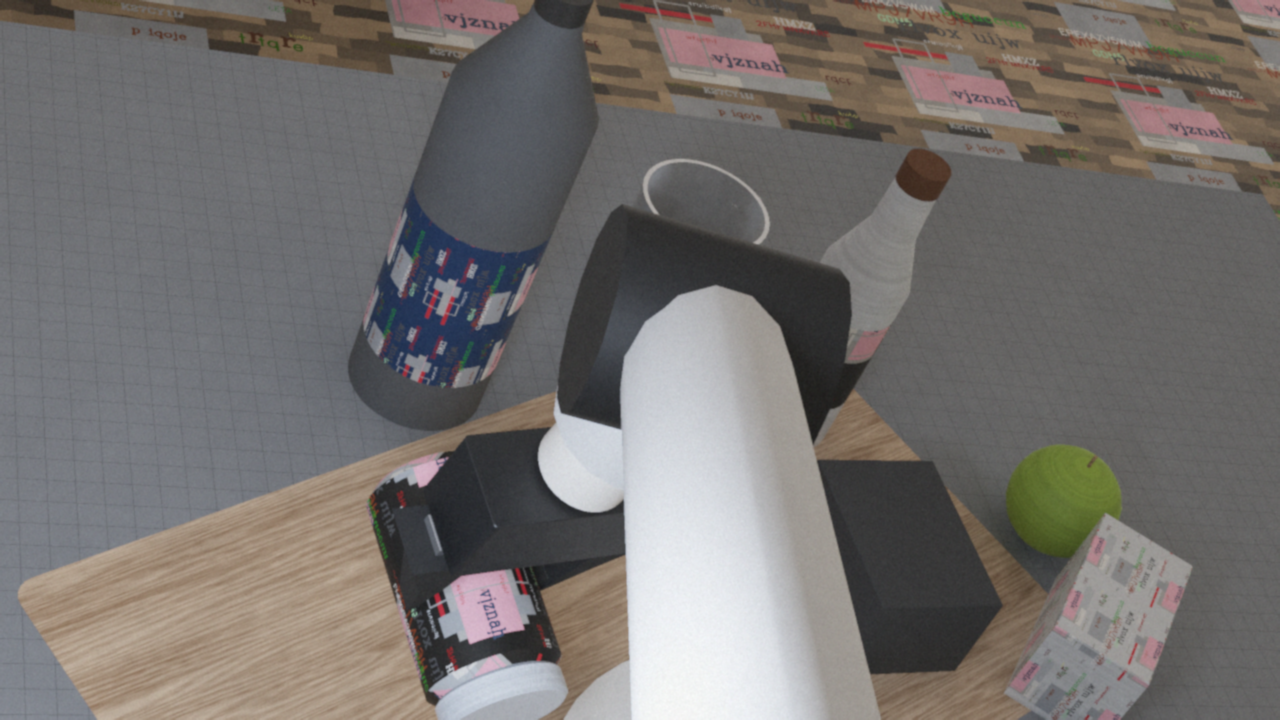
Q: Tell me which of the bottle located at (477,219) and the surface at (577,489) sits nearer to the lens.
A: Should be the surface at (577,489).
Q: Is it the case that the surface at (1059,668) is closer to the camera than the surface at (622,79)? (Y/N)
A: Y
Q: Need depth of the box located at (907,565) from the camera. [feet]
A: Approximately 4.1 feet.
